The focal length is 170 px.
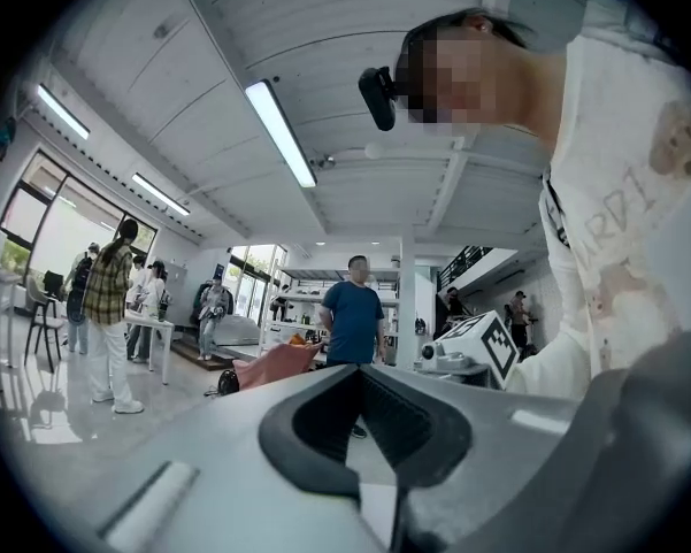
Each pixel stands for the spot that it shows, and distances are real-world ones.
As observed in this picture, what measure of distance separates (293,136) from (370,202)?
151.9 cm

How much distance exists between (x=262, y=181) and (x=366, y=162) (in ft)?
4.938

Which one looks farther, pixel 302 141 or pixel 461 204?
pixel 461 204

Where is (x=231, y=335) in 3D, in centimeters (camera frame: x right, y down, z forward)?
(-284.5, 144.6, 380.4)

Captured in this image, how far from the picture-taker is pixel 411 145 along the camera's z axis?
1.514 m

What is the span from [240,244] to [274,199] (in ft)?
6.006

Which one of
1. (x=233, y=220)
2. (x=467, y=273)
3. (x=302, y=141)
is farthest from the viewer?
(x=467, y=273)

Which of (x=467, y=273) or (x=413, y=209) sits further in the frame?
(x=467, y=273)

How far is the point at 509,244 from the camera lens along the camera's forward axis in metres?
2.474

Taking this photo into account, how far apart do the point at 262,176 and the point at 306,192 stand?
67.4 cm

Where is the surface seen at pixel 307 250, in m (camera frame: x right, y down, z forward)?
(-1.753, -1.221, 7.883)

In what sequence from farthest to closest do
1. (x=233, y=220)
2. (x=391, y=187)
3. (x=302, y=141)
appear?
1. (x=233, y=220)
2. (x=391, y=187)
3. (x=302, y=141)

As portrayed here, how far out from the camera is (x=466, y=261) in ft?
17.415

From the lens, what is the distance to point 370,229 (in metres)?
3.056

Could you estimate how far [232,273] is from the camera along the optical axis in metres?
5.630

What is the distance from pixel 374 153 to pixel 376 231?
1.670 m

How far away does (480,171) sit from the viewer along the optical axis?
157.1 cm

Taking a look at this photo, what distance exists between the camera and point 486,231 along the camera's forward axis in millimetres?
2598

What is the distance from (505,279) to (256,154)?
6.390 meters

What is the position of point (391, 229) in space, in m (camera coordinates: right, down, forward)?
(0.809, -0.840, 2.946)

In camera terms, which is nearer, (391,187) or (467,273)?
(391,187)

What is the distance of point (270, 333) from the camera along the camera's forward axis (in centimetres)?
235.4

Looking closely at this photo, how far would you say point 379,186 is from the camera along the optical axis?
2.173 meters
